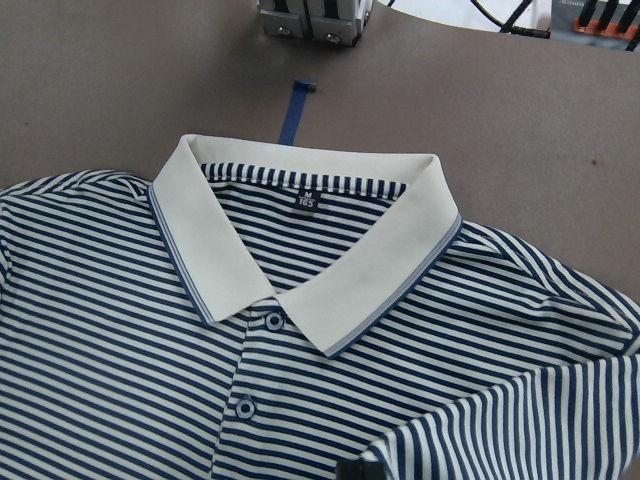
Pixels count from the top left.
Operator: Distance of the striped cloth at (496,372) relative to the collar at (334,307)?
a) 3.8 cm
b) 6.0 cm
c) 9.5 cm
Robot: c
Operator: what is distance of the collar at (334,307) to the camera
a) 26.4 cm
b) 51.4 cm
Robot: a
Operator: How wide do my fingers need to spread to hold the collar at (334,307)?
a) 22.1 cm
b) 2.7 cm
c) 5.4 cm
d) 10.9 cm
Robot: d
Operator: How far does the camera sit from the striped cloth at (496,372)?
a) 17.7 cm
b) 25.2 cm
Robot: b
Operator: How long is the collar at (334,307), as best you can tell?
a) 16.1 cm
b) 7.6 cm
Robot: a
